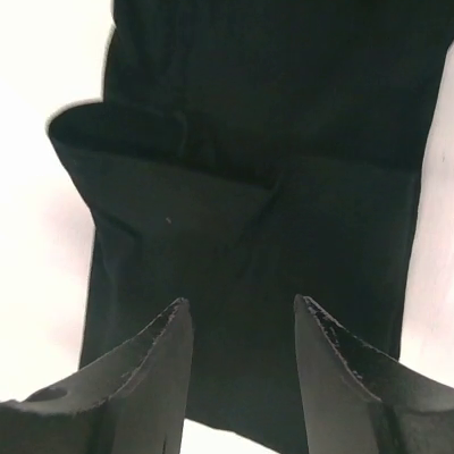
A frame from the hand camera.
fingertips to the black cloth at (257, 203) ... 6 in.
